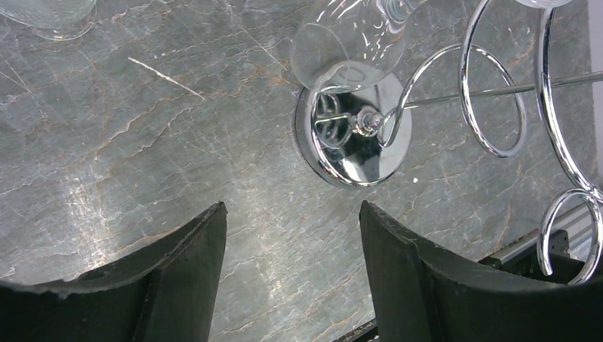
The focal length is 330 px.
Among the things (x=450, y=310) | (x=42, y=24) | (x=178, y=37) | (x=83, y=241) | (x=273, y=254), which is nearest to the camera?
(x=450, y=310)

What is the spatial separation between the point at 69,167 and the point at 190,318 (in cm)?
22.6

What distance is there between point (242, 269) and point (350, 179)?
0.145 m

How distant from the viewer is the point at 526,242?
21.31 inches

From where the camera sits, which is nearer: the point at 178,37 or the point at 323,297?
the point at 178,37

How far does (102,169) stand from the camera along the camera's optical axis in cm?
26.9

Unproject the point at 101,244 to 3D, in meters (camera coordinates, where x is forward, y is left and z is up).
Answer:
(0.272, 0.166, -0.061)

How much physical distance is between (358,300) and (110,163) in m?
0.303

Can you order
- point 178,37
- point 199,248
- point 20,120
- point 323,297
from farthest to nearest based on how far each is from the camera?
point 323,297, point 178,37, point 20,120, point 199,248

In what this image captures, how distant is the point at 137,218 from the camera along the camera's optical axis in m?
0.283

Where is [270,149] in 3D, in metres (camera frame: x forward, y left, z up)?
(0.334, 0.031, 0.021)

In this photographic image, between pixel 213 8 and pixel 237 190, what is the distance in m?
0.171

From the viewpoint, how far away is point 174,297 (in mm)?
84

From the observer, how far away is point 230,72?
312mm

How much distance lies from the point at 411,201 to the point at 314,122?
17.7 cm

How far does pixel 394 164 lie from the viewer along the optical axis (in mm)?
382

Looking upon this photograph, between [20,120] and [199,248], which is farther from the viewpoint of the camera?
[20,120]

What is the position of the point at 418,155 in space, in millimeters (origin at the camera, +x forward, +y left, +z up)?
(425, -150, 20)

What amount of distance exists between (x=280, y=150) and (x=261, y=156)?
22mm

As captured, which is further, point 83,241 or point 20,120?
point 83,241

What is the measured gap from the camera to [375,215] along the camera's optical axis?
125mm

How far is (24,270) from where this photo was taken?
250 millimetres

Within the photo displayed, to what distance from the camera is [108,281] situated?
0.221 ft
